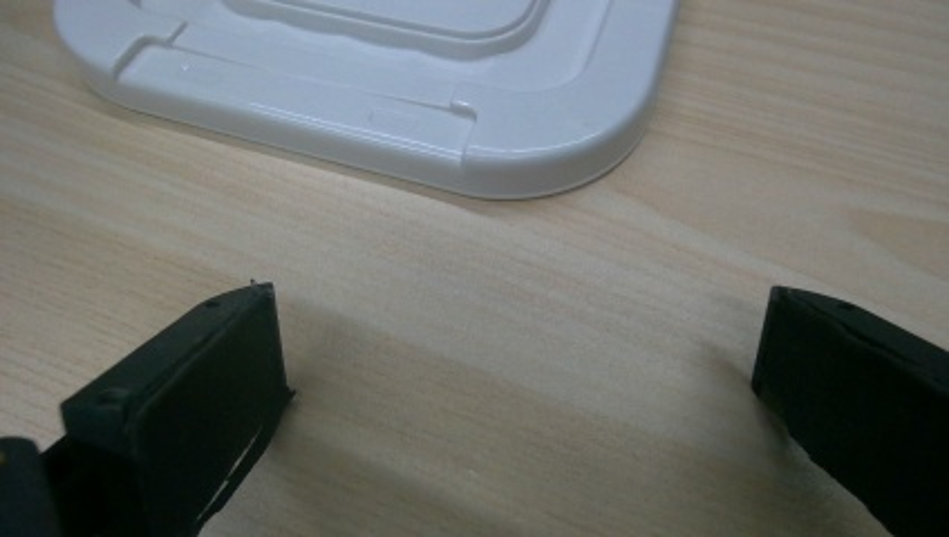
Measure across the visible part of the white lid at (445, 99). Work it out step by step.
Real size ~ 13.9 cm
Endpoints: (113, 99), (652, 99)
Apparent size = 652 - 113 = 539 px
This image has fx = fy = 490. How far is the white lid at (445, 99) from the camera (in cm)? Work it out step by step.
Distance from the camera = focal length * real size / apparent size = 490 * 13.9 / 539 = 12.6 cm
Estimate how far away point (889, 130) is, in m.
0.127
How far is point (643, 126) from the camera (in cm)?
12.2
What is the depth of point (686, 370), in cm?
9.8
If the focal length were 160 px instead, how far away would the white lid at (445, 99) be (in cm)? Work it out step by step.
Distance from the camera = focal length * real size / apparent size = 160 * 13.9 / 539 = 4.1 cm
